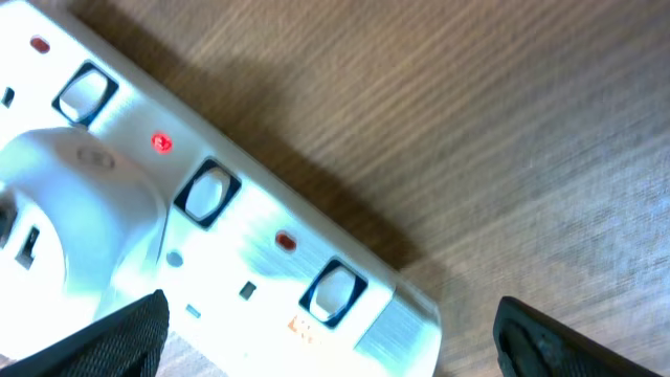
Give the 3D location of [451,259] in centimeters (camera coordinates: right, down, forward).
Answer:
(4.4, 2.6, 12.4)

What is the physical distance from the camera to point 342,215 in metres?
0.129

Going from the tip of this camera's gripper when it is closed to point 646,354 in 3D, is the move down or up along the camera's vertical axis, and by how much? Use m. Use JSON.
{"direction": "down", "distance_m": 0.023}

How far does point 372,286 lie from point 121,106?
0.341ft

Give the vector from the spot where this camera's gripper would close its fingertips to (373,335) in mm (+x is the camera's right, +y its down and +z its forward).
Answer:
(14, 14, 17)

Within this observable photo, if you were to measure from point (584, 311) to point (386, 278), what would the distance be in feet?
0.235

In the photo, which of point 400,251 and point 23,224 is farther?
point 400,251

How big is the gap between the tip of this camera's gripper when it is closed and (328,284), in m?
0.018

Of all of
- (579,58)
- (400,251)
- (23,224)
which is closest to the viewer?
(23,224)

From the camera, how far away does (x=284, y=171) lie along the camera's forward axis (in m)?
0.129

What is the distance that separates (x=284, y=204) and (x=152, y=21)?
86mm

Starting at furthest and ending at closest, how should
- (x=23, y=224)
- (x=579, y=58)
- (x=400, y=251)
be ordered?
(x=400, y=251) → (x=579, y=58) → (x=23, y=224)

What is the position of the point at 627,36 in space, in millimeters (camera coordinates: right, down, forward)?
(86, -44, 98)

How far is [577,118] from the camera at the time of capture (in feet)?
0.346

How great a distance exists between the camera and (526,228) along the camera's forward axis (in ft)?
0.382

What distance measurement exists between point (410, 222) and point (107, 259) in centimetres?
9.5

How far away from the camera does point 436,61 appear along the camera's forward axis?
110 millimetres

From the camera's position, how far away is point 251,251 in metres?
0.114

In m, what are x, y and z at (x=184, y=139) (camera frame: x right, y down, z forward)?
(-0.050, -0.016, 0.115)

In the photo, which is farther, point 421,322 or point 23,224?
point 421,322

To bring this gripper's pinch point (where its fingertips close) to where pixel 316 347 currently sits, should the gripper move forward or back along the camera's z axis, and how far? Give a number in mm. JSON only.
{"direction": "forward", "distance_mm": 21}

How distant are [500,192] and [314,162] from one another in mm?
66

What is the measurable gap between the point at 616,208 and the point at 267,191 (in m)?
0.114

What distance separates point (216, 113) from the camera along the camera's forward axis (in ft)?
0.424

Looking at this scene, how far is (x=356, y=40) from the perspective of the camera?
4.47 inches

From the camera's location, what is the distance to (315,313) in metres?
0.113
